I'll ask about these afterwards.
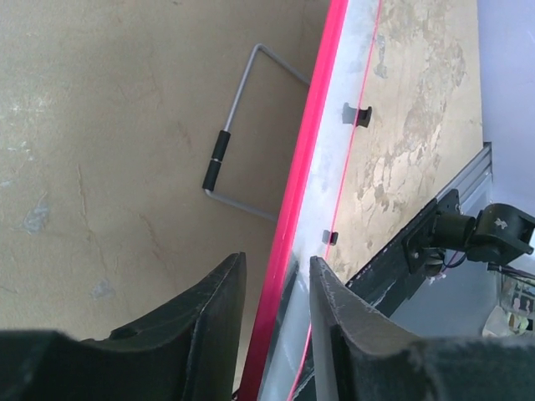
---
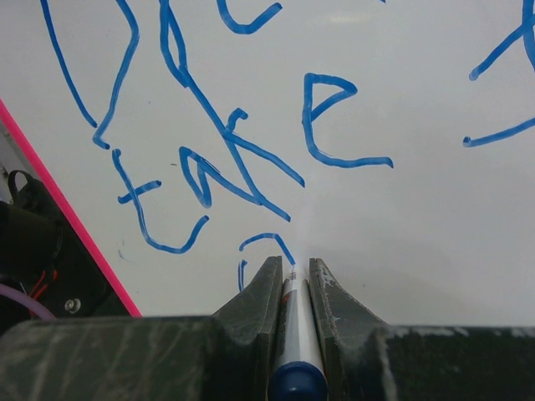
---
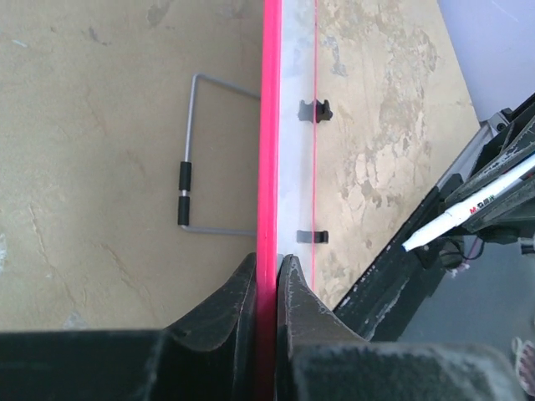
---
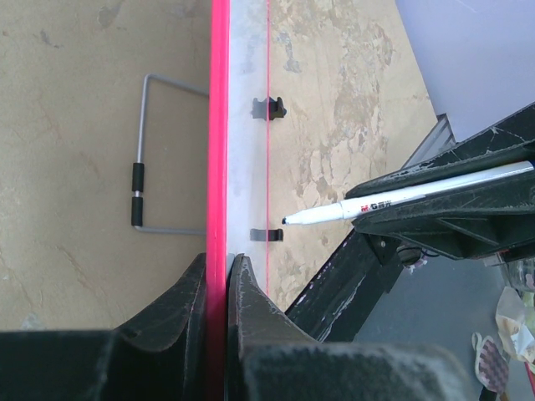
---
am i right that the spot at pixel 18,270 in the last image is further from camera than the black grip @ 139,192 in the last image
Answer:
no
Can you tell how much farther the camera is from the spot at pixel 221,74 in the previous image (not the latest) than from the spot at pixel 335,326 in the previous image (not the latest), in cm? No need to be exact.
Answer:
29 cm
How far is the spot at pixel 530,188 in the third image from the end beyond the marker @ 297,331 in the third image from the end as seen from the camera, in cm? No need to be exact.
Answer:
6 cm
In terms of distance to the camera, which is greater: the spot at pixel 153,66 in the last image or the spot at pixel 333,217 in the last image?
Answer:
the spot at pixel 153,66 in the last image
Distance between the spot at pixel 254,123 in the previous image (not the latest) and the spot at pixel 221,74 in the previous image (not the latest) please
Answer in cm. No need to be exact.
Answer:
6 cm
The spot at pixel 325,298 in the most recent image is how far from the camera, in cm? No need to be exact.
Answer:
50 cm
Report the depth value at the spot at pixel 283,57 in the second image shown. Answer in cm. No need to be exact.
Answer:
15 cm
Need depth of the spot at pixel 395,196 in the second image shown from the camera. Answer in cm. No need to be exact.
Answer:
16 cm
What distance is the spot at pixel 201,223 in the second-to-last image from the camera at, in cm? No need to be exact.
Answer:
35 cm
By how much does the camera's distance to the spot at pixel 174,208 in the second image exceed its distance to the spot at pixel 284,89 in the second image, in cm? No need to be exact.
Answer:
3 cm
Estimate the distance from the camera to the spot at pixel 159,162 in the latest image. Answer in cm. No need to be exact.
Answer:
36 cm
